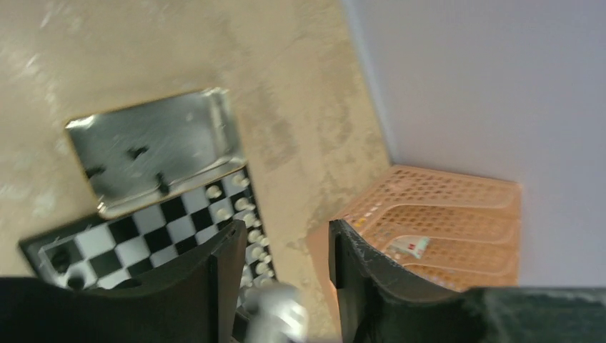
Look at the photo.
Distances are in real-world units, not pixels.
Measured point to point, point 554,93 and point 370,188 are 14.7 inches apart.
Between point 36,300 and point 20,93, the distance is 15.7 inches.
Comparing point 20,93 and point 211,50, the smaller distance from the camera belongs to point 20,93.
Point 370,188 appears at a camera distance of 28.0 inches.
